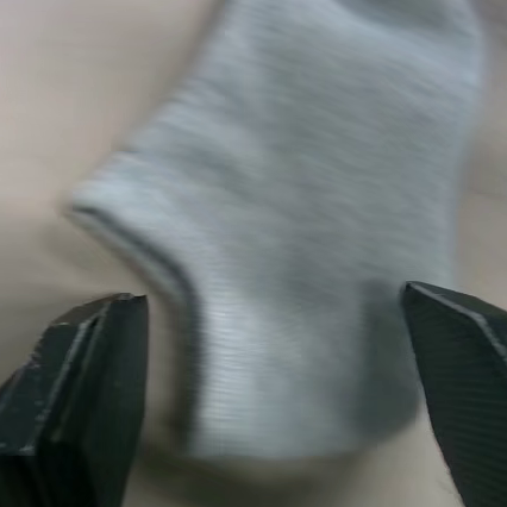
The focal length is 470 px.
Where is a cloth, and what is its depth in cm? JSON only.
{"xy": [281, 195], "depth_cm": 10.7}
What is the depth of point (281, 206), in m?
0.106
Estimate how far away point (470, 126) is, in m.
0.127
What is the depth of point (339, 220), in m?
0.107
